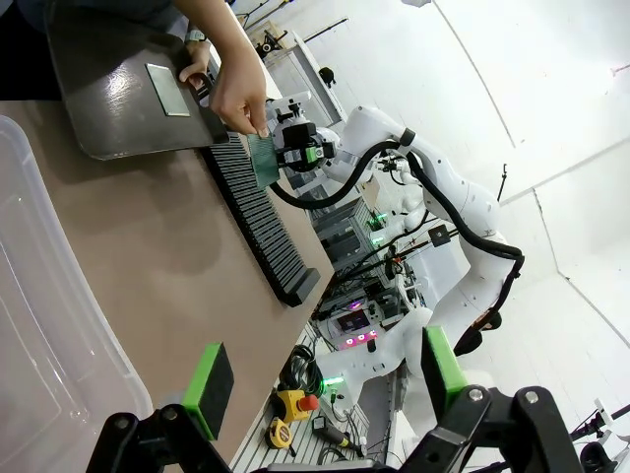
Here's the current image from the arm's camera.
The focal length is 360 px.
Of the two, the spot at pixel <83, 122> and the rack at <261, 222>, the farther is the rack at <261, 222>.
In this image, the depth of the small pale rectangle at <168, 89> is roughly 598 mm.
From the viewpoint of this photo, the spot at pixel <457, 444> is 70 mm away.
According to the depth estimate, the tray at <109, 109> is 442 mm from the camera.
